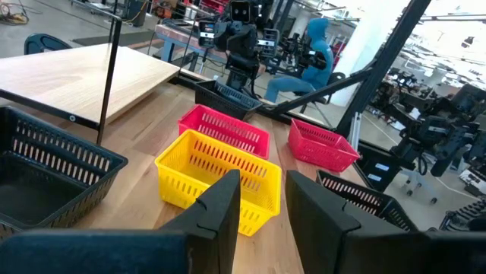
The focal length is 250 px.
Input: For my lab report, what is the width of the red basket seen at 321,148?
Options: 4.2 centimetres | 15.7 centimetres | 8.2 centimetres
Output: 15.7 centimetres
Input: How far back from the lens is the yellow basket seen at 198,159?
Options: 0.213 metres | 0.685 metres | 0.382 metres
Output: 0.382 metres
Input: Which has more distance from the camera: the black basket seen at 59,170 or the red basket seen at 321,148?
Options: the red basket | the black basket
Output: the red basket
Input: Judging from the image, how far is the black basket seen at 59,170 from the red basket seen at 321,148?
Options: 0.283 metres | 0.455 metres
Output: 0.455 metres
